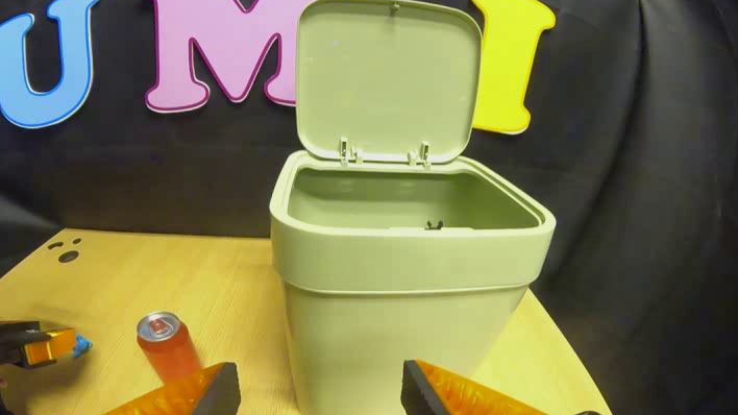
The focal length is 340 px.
(1) Not the pixel distance, the real one: how far is the spot at (114, 259) from the spot at (554, 189)? [mm] Tell me briefly.
Solution: Close to 955 mm.
(2) Which is farther out, the spot at (556, 272) or the spot at (74, 116)? Tell me briefly.
Solution: Probably the spot at (556, 272).
(3) Please report the distance between the lens and the spot at (78, 318). [mm] Tell me briefly.
Solution: Around 377 mm.
(4) How far off is the spot at (556, 272) from the spot at (299, 265)? [mm] Tell me briefly.
Solution: Close to 780 mm.
(5) Check whether the spot at (114, 259) lies at a greater depth than the spot at (299, 265).
Solution: yes
